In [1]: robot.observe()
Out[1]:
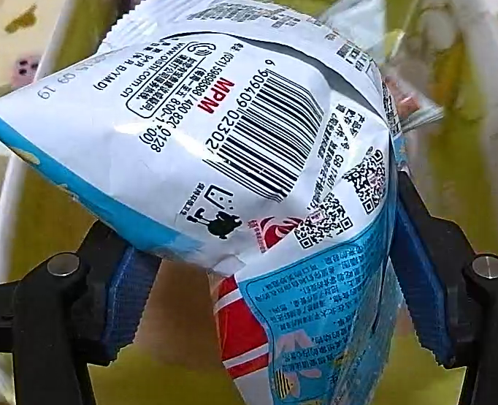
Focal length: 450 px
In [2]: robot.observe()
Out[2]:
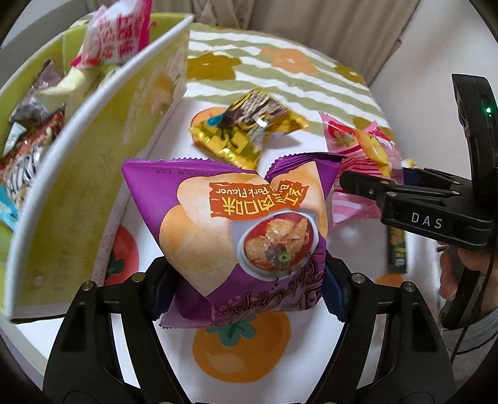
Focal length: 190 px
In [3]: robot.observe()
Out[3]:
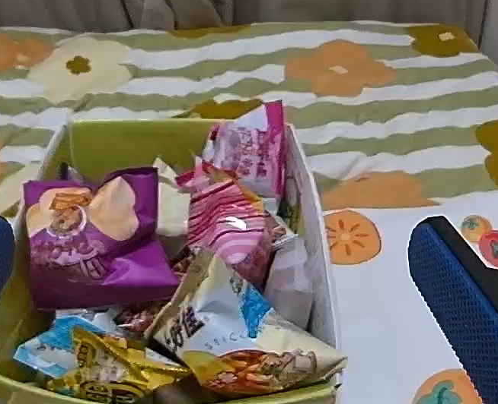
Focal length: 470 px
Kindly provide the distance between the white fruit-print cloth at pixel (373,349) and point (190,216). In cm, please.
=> 22.6 centimetres.
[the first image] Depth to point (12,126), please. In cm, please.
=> 8.2 centimetres.
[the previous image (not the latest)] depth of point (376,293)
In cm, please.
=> 6.4 centimetres.
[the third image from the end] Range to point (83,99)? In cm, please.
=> 8.6 centimetres.
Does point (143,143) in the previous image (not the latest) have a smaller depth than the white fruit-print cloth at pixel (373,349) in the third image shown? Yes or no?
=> Yes.
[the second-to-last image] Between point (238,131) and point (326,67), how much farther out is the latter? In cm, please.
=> 61.0 centimetres.
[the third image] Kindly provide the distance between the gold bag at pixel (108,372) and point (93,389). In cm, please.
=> 2.1 centimetres.
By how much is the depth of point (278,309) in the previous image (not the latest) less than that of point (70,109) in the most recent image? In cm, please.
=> 102.1 centimetres.
